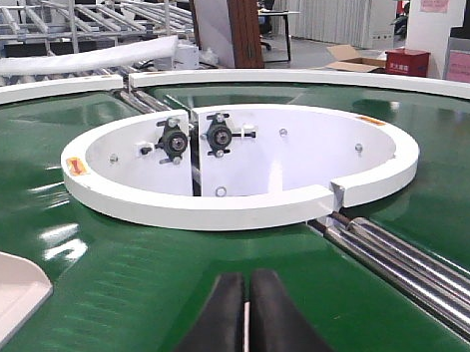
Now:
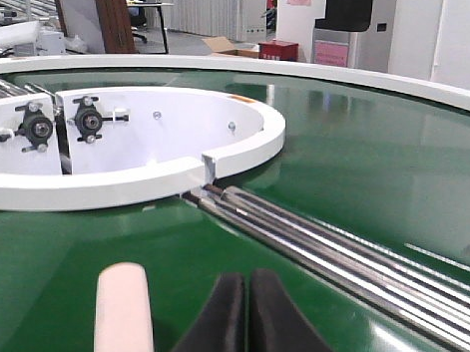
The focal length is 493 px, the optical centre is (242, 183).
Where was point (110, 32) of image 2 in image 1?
[240, 46]
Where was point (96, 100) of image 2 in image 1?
[227, 116]
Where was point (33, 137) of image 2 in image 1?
[170, 150]
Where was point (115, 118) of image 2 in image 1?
[243, 134]
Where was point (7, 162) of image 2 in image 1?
[147, 172]
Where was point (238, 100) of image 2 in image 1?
[368, 121]
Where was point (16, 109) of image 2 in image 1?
[157, 124]
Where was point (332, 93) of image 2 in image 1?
[469, 113]
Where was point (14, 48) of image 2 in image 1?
[154, 60]
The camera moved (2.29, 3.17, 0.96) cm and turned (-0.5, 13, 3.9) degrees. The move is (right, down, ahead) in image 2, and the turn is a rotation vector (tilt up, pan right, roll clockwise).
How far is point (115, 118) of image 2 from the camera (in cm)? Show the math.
Same point in image 1: (243, 134)
Lens distortion: small
With the camera's turn undone = (243, 134) rotated by (0.5, -13, -3.9) degrees = (126, 132)
Parallax in y = 132 - 118 = 14 px
Pixels from centre = 132 - 183 = -51 px
Depth = (focal length · move down - pixels from centre · move ahead) / parallax = (493 · 3.17 - (-51) · 0.96) / 14 = (1562.81 - (-48.96)) / 14 = 1611.77 / 14 = 115.1 cm
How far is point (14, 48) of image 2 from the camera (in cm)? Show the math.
Same point in image 1: (154, 60)
Lens distortion: small
With the camera's turn undone = (154, 60) rotated by (0.5, -13, -3.9) degrees = (22, 57)
Parallax in y = 57 - 48 = 9 px, too small to triangulate
Depth by eye ≈ 191.9 cm
